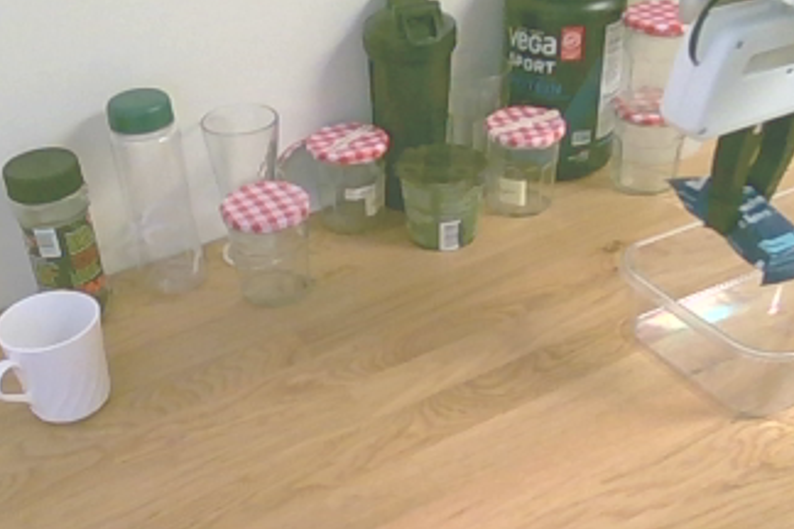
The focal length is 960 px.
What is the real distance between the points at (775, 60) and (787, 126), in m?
0.08
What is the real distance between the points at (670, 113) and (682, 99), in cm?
1.4
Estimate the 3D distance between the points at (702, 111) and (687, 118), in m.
0.01
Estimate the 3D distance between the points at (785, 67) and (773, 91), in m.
0.02
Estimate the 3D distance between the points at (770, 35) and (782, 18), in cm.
1.2
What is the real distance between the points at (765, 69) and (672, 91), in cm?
5.9
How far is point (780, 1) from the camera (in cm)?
59.3
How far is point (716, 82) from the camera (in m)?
0.59
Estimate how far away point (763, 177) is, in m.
0.70
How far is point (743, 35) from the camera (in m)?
0.58
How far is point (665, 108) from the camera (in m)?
0.62
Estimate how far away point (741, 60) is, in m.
0.59
